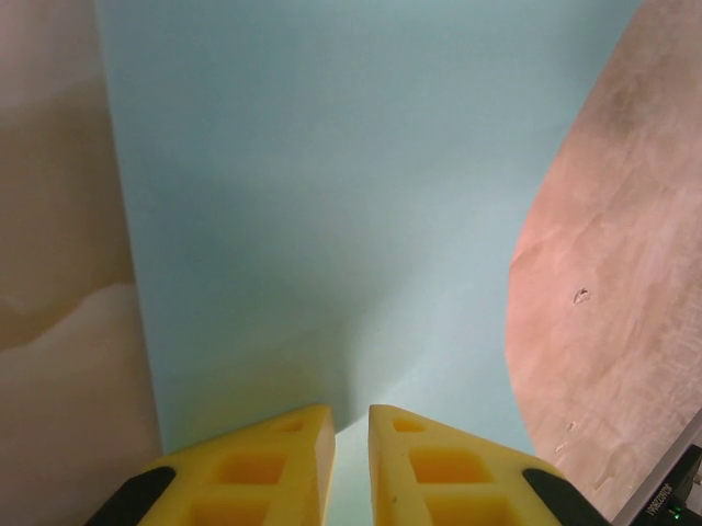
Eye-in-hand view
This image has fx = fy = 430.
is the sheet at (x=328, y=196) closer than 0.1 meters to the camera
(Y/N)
Y
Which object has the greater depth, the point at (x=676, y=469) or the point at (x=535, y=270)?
point at (x=676, y=469)
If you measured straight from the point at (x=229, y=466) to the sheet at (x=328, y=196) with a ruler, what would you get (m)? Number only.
0.048
